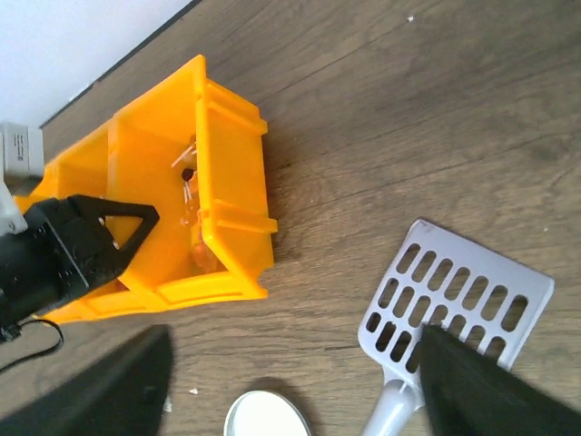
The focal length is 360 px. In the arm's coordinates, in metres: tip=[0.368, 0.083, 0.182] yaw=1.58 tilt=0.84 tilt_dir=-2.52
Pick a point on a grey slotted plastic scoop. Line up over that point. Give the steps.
Grey slotted plastic scoop: pixel (445, 281)
Where the gripper would land: (425, 317)
Gap right in the picture ≈ 0.014 m
Gap up in the picture ≈ 0.022 m
Picture right, in the arm's axes = (cos(yaw), sin(yaw)) = (cos(1.58), sin(1.58)) = (-0.009, 1.000)
Picture up, in the arm's axes = (-sin(yaw), cos(yaw)) = (-1.000, -0.009)
Move = gap right · picture right + gap up · picture up = 0.014 · (-0.009, 1.000) + 0.022 · (-1.000, -0.009) = (-0.022, 0.014) m
New position = tip + move = (0.368, 0.083) + (-0.022, 0.014) = (0.346, 0.097) m
Distance to move = √((-0.022)² + 0.014²) = 0.026 m
Lined up already (within 0.02 m)? 0.026 ≥ 0.02, so no
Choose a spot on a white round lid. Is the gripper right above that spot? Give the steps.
White round lid: pixel (260, 412)
Where the gripper would land: (425, 317)
Gap right in the picture ≈ -0.140 m
Gap up in the picture ≈ -0.083 m
Picture right, in the arm's axes = (cos(yaw), sin(yaw)) = (cos(1.58), sin(1.58)) = (-0.009, 1.000)
Picture up, in the arm's axes = (-sin(yaw), cos(yaw)) = (-1.000, -0.009)
Move = gap right · picture right + gap up · picture up = -0.140 · (-0.009, 1.000) + (-0.083) · (-1.000, -0.009) = (0.084, -0.139) m
New position = tip + move = (0.368, 0.083) + (0.084, -0.139) = (0.452, -0.056) m
Distance to move = √(0.084² + (-0.139)²) = 0.162 m
Lined up (within 0.02 m)? 0.162 ≥ 0.02, so no
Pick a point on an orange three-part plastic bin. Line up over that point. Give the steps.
Orange three-part plastic bin: pixel (170, 133)
Where the gripper would land: (425, 317)
Gap right in the picture ≈ -0.219 m
Gap up in the picture ≈ 0.166 m
Picture right, in the arm's axes = (cos(yaw), sin(yaw)) = (cos(1.58), sin(1.58)) = (-0.009, 1.000)
Picture up, in the arm's axes = (-sin(yaw), cos(yaw)) = (-1.000, -0.009)
Move = gap right · picture right + gap up · picture up = -0.219 · (-0.009, 1.000) + 0.166 · (-1.000, -0.009) = (-0.164, -0.220) m
New position = tip + move = (0.368, 0.083) + (-0.164, -0.220) = (0.204, -0.137) m
Distance to move = √((-0.164)² + (-0.220)²) = 0.274 m
Lined up already (within 0.02 m)? 0.274 ≥ 0.02, so no
